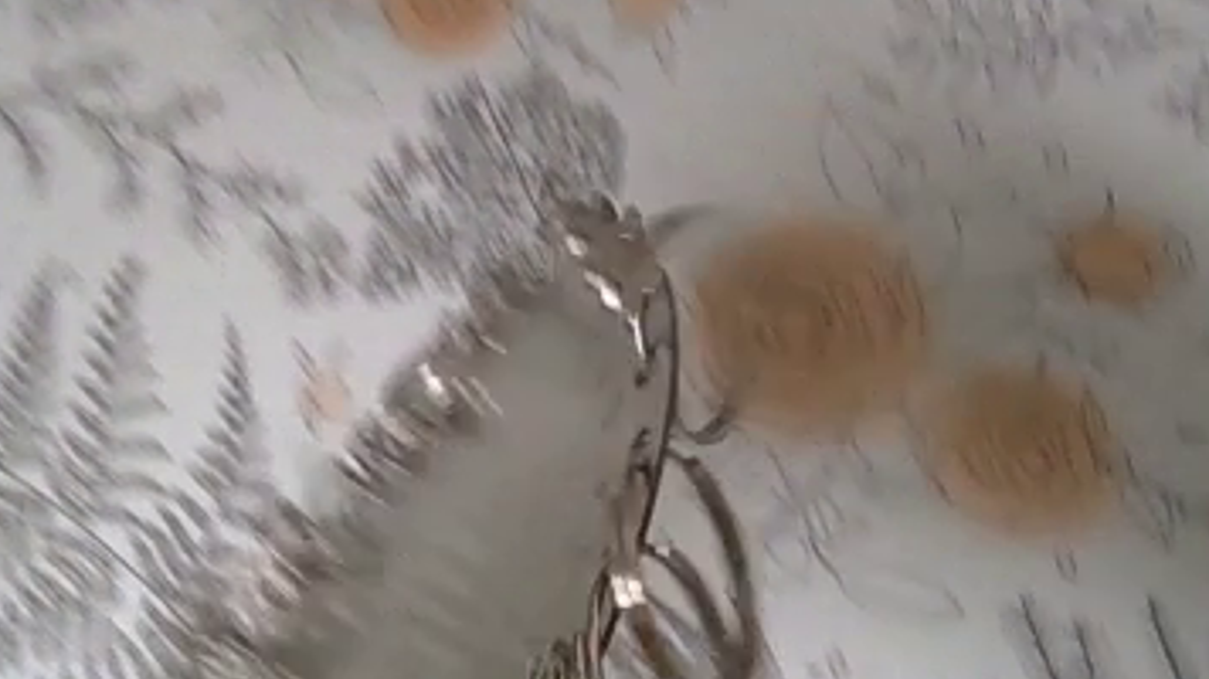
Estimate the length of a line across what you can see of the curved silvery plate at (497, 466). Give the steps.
True span ≈ 5.1 cm
Edge pixels: (339, 487), (559, 636)
Span in pixels = sqrt((559 - 339)^2 + (636 - 487)^2) = 266 px
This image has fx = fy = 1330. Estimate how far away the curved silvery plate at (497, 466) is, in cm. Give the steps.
Distance from the camera = focal length * true span / span in pixels = 1330 * 5.1 / 266 = 25.5 cm
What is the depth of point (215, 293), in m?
0.275
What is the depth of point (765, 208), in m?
0.249
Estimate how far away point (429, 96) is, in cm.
27.7
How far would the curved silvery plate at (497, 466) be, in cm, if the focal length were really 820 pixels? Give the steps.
Distance from the camera = focal length * true span / span in pixels = 820 * 5.1 / 266 = 15.7 cm
